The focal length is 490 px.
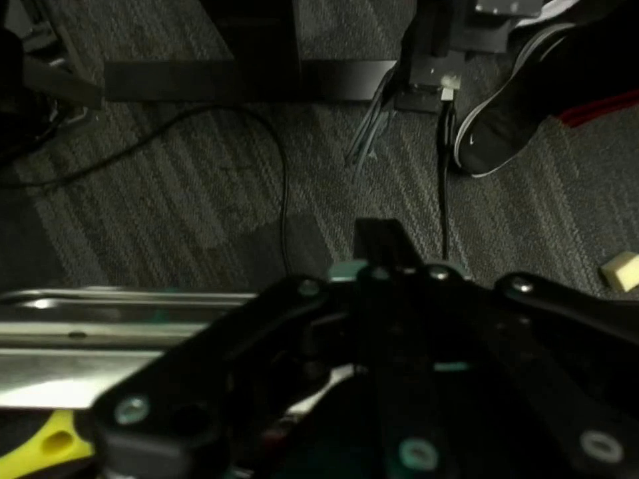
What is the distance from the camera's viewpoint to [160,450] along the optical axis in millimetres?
72

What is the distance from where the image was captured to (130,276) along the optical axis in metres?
0.973

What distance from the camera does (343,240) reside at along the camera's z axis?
0.962 m

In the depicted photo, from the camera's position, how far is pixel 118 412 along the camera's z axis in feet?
0.254

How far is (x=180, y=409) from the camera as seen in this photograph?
3.12 inches

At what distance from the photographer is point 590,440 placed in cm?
6.8
